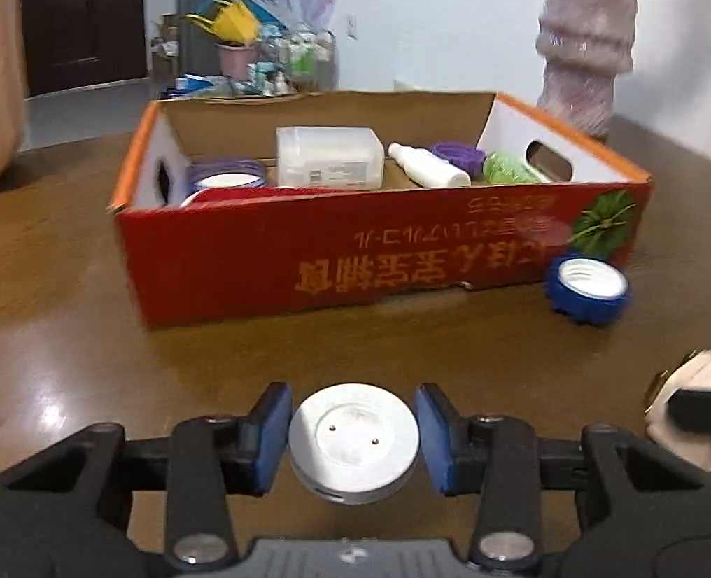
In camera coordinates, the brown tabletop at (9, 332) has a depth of 10 in.
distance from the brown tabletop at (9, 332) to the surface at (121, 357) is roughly 3 in
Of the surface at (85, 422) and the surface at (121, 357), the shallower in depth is the surface at (85, 422).
